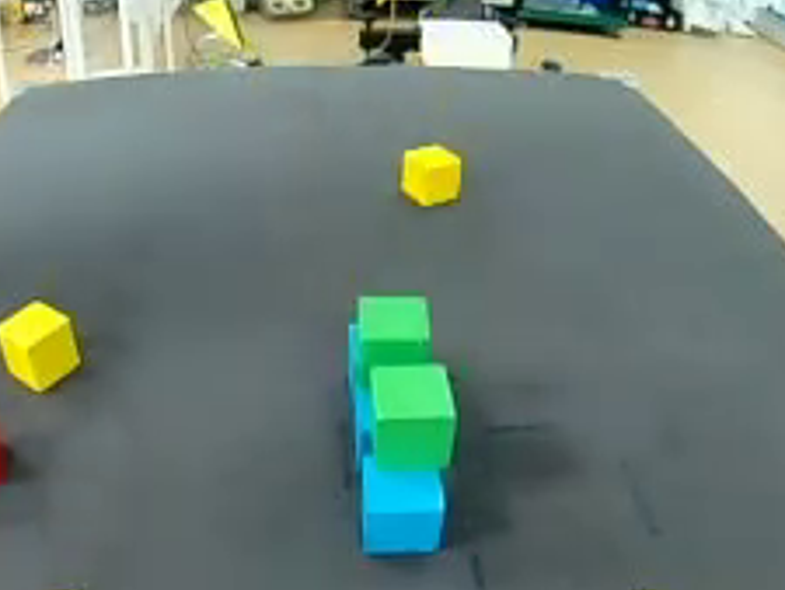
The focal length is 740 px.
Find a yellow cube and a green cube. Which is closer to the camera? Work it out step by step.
Yellow cube: pixel (33, 336), depth ≈ 34.5 cm
Green cube: pixel (413, 406), depth ≈ 27.7 cm
Comparison: 27.7 < 34.5
Closer: green cube
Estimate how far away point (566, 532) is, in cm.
30.2
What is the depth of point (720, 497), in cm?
31.6
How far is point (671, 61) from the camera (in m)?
3.50
